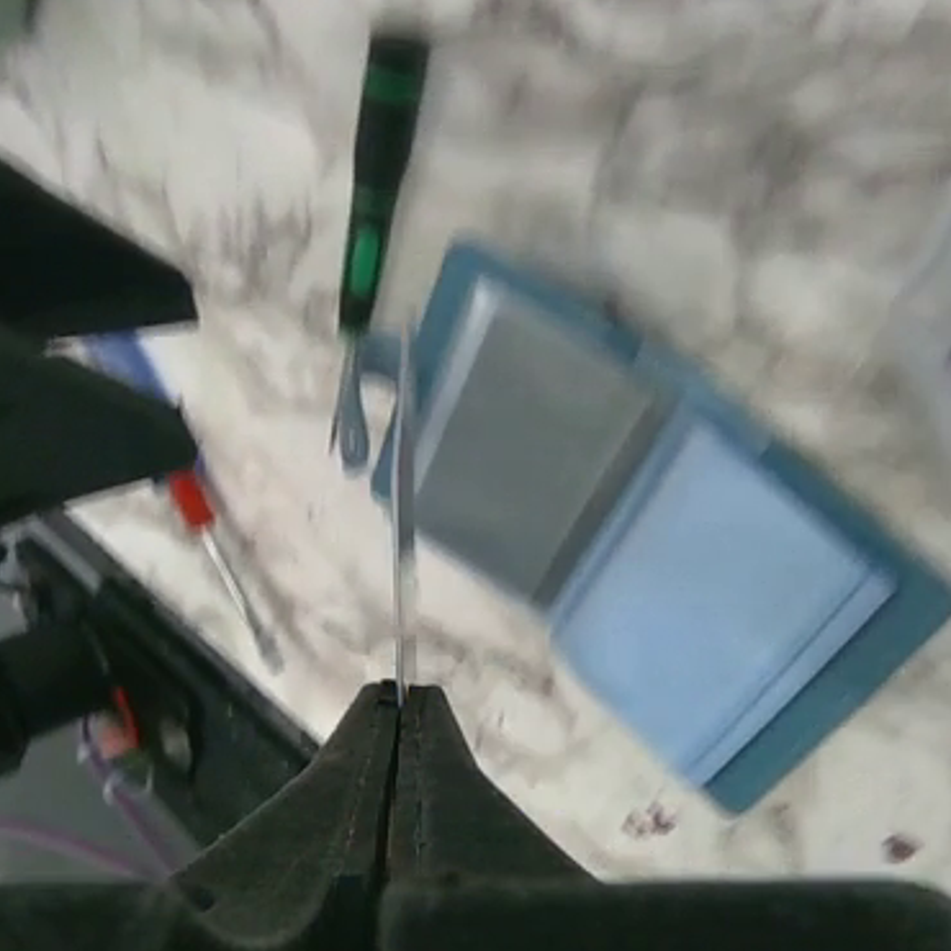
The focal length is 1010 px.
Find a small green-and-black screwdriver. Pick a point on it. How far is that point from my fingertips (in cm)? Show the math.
Where the fingertips would meet: at (410, 702), depth ≈ 14.9 cm
Small green-and-black screwdriver: at (394, 75), depth ≈ 28.5 cm
Ahead = object depth - fingertip depth = 28.5 - 14.9 = 13.6 cm
Right of the fingertips ≈ -1.0 cm
Down from the fingertips ≈ -16.0 cm
Distance = √(ahead² + right² + down²) = √(13.6² + (-1.0)² + (-16.0)²) = 21.0 cm
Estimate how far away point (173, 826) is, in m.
0.63
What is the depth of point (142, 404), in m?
0.20
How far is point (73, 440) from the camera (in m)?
0.20
